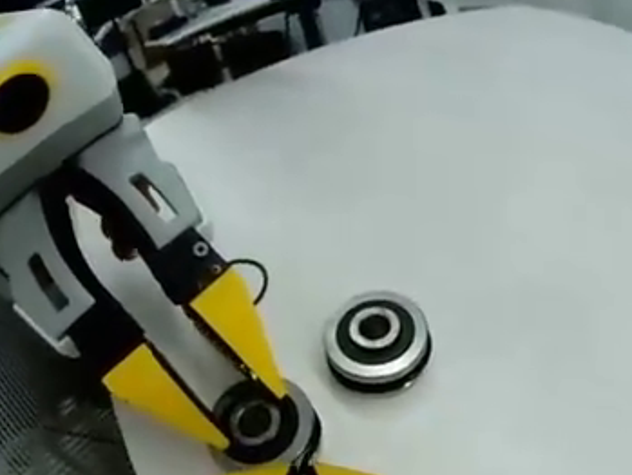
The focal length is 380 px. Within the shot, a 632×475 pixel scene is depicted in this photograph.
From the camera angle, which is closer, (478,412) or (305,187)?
(478,412)

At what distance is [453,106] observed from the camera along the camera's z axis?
0.332 m

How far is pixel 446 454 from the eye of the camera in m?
0.119

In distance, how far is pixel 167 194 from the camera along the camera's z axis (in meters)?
0.137

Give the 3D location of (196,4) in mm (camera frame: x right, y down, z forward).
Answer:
(-1522, -3119, 4213)

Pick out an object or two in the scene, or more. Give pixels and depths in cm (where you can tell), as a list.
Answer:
- black rubber ring (334, 354)
- held wheel (263, 421): 12.4 cm
- loose wheel (375, 338): 14.4 cm

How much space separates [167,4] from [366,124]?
4.252 m

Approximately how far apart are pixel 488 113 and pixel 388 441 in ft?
0.964

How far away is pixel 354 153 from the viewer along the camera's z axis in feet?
0.968

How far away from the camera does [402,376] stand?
0.134 meters

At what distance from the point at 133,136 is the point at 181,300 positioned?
6.8 centimetres

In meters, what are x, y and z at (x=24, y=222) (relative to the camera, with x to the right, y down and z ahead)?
(-0.105, -0.008, 0.110)

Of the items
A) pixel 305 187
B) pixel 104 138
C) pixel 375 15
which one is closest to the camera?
pixel 104 138

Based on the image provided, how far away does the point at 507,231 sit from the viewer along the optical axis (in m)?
0.198

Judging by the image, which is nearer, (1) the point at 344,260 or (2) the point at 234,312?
(2) the point at 234,312

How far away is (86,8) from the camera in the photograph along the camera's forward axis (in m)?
2.511

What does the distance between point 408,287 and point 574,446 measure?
0.109 meters

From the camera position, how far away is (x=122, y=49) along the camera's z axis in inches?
115.83
